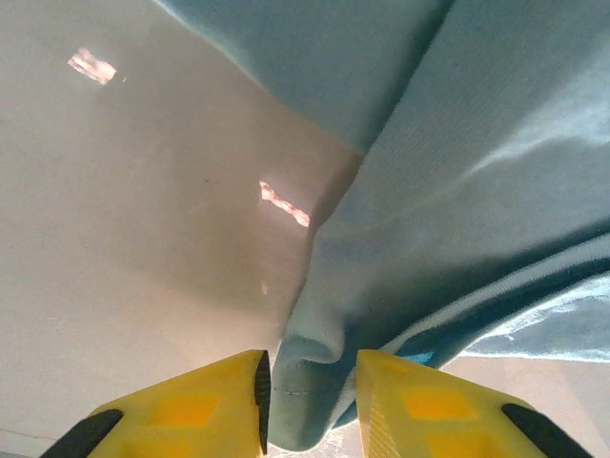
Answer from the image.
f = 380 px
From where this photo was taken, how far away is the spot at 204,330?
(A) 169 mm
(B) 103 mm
B

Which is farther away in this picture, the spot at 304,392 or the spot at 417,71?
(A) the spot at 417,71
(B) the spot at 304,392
B

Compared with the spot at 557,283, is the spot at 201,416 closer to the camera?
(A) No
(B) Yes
B

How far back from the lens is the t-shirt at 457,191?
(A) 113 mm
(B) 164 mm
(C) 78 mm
C

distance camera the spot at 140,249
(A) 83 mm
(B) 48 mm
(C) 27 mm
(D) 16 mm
A

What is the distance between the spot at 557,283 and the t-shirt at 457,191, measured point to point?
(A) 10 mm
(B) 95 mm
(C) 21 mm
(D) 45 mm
D

